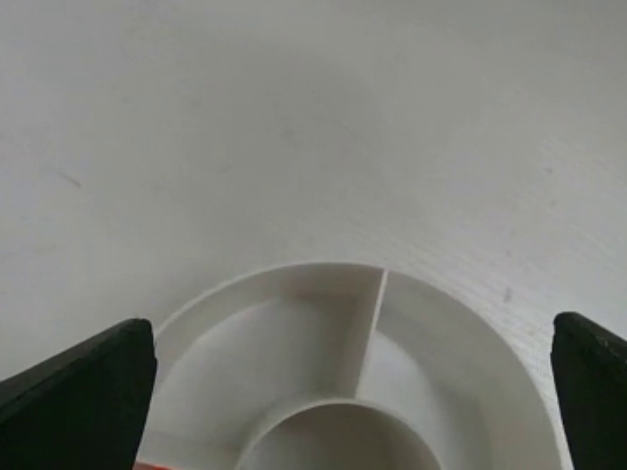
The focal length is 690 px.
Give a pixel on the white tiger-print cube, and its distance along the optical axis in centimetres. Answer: This photo doesn't show any white tiger-print cube.
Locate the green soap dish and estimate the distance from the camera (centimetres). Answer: There isn't a green soap dish in this view.
